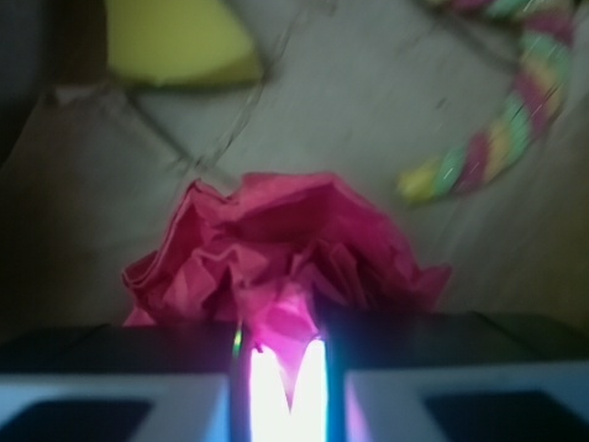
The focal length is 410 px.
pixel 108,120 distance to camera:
139 millimeters
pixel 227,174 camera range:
158 millimeters
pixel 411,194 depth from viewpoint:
160 millimeters
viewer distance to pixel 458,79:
167 millimeters
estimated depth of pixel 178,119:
153 millimeters
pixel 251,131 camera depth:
158 millimeters
